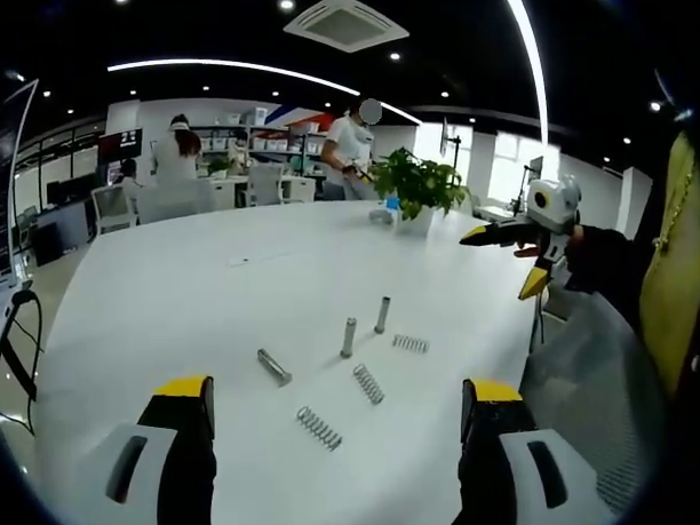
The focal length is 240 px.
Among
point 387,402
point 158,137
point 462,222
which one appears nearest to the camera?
point 387,402

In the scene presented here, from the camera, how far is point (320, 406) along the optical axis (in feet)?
0.73

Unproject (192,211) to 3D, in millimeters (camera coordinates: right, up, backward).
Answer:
(-811, 273, -1040)

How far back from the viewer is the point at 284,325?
343 mm

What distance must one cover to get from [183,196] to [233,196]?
1777 millimetres

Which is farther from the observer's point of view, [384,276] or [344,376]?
[384,276]

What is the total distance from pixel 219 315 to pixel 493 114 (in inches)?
201.59

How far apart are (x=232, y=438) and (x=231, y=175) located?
11.923 ft

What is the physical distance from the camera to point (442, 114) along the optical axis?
15.103ft

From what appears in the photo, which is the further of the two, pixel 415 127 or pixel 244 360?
pixel 415 127

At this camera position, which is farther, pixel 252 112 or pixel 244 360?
pixel 252 112

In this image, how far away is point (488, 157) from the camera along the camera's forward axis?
4.23 meters

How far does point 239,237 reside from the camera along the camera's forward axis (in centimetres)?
68.2

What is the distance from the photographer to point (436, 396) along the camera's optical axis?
24.7cm

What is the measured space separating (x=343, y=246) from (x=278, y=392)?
0.51 metres

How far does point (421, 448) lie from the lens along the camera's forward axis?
7.09 inches

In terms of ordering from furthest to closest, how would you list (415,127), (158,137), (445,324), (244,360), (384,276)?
(415,127) → (158,137) → (384,276) → (445,324) → (244,360)

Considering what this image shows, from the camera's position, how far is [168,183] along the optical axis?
3.002 feet

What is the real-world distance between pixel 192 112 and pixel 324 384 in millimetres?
5416

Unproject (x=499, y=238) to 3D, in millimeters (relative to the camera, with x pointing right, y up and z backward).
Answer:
(231, 39, -322)

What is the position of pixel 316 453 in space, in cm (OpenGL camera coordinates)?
(-3.0, -17.6, -17.0)

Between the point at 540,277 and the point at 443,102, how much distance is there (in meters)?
5.22

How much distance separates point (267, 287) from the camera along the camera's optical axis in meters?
0.44
